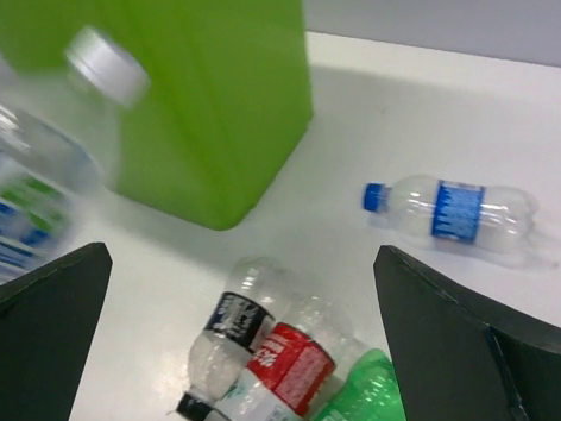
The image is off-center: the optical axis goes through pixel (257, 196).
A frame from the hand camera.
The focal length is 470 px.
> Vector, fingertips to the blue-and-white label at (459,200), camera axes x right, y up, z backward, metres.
(0.193, 0.015, -0.283)
